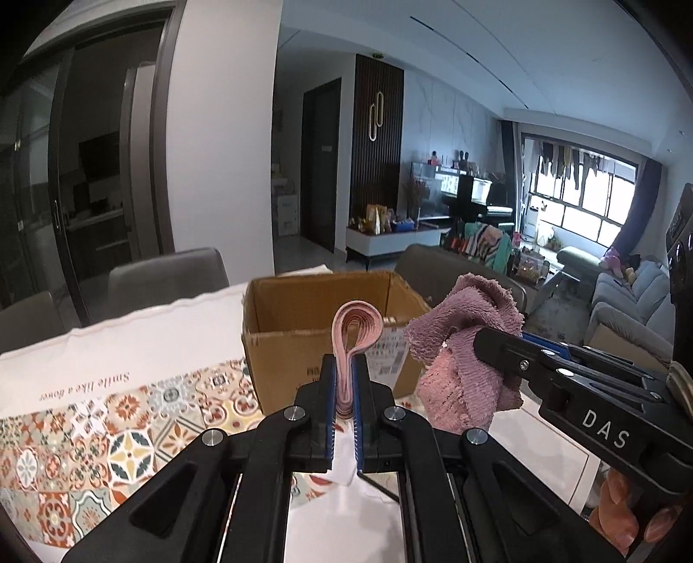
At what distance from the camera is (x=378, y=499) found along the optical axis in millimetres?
236

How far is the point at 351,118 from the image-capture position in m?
2.231

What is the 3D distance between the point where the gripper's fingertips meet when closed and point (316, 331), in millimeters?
151

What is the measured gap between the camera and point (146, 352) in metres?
0.420

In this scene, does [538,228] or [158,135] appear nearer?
[158,135]

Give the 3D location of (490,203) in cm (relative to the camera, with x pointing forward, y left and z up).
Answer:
(370.3, -240.6, 149.2)

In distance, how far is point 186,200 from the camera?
1.142 metres

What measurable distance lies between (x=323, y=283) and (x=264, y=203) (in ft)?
3.900

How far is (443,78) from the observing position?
2.270 meters

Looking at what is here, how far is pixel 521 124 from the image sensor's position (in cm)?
309.7

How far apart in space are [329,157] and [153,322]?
110.98 inches

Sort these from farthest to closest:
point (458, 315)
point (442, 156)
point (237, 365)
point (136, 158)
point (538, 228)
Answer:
point (538, 228) → point (442, 156) → point (136, 158) → point (237, 365) → point (458, 315)

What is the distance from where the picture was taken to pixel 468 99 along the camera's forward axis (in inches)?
110.76

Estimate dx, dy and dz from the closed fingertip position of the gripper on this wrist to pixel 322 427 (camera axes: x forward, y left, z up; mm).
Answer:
(-55, 6, -6)

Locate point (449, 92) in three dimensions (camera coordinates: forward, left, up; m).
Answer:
(2.612, -1.434, 2.725)

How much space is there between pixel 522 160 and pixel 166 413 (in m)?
5.379

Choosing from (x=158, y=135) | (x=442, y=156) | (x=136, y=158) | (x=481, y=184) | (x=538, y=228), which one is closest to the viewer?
(x=158, y=135)

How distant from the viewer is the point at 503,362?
117mm

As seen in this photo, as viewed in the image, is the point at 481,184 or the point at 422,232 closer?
the point at 422,232

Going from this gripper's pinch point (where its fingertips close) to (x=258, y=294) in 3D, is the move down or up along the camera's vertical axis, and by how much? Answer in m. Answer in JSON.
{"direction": "up", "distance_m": 0.035}

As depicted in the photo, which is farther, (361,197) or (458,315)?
(361,197)

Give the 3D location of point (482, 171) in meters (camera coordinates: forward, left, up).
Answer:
(3.575, -2.268, 2.014)

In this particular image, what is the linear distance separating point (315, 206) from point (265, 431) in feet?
11.243

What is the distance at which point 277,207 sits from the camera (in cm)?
343.2

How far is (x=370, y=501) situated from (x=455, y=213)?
3.858 m

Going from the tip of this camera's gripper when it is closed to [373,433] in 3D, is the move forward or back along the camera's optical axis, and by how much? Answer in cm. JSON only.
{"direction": "back", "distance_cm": 5.9}

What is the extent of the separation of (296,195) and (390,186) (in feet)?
4.549
